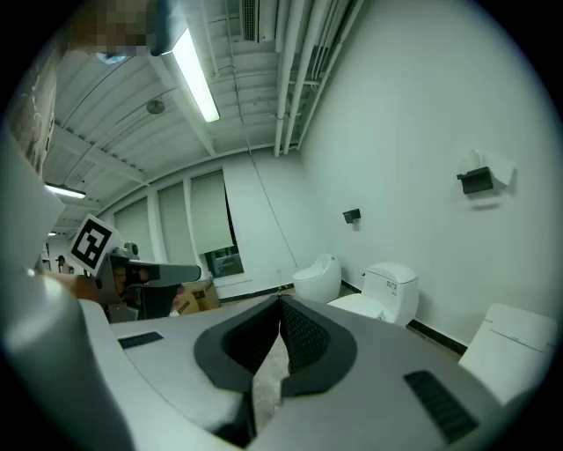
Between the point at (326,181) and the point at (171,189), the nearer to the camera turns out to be the point at (326,181).
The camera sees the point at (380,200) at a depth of 98 centimeters.
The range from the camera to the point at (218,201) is 234 centimeters.
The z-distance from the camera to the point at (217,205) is 233 centimeters.
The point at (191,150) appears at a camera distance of 197 centimeters.
